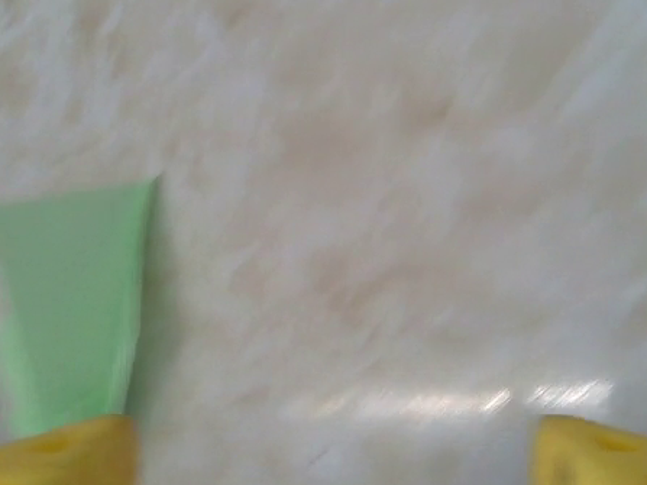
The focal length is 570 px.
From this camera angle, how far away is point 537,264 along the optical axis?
0.21 metres

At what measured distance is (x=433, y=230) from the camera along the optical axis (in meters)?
0.23

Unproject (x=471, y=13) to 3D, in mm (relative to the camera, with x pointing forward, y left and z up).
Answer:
(244, -64, 100)

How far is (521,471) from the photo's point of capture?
0.649 feet

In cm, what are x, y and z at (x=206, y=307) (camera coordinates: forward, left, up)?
(28.1, 5.7, -3.2)

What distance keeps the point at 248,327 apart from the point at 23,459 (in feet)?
0.63

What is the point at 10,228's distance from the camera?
1.224 feet

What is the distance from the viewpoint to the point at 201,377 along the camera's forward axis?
0.896 ft

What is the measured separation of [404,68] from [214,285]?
0.14 meters

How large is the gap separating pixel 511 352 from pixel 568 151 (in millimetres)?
78

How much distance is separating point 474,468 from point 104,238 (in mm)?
233

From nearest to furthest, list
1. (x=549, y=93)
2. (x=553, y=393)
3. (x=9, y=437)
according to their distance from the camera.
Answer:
(x=553, y=393) < (x=549, y=93) < (x=9, y=437)

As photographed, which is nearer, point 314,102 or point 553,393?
point 553,393

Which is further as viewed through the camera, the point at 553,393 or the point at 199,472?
the point at 199,472

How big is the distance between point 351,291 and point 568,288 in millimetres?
87

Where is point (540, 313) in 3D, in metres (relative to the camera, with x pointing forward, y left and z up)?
(0.205, -0.079, -0.026)

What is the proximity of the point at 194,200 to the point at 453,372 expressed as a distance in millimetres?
161

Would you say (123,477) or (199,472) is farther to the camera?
(199,472)

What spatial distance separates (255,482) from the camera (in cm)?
24.7

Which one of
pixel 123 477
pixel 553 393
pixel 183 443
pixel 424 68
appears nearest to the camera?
pixel 123 477

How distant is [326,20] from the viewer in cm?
28.3

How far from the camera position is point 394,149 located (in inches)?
9.78

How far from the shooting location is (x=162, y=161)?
0.32 meters
